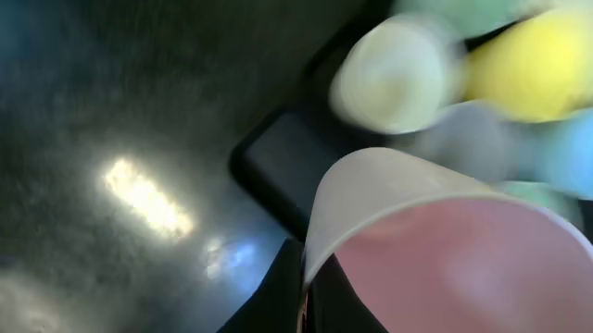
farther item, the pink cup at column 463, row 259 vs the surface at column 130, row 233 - The surface at column 130, row 233
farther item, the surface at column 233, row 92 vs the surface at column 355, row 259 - The surface at column 233, row 92
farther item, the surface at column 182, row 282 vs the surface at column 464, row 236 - The surface at column 182, row 282
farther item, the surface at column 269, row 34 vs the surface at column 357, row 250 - The surface at column 269, row 34
